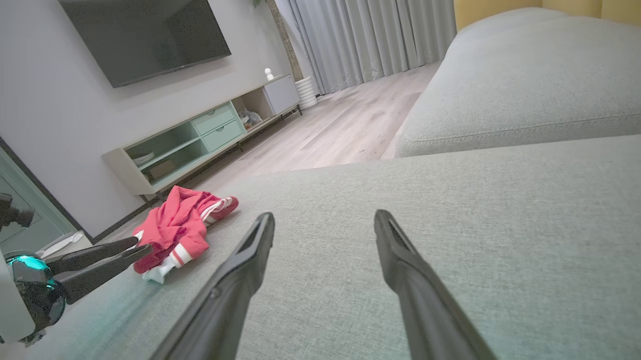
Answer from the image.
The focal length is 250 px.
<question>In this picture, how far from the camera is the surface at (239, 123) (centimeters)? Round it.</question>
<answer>230 centimeters</answer>
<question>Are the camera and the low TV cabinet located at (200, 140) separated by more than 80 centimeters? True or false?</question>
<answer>True</answer>
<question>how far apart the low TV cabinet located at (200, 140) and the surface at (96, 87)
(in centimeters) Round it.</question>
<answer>77 centimeters</answer>
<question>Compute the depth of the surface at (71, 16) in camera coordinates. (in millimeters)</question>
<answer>1526 millimeters</answer>
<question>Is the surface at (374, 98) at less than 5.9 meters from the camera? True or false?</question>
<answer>True</answer>
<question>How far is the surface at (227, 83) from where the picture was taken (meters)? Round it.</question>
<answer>2.59 meters</answer>
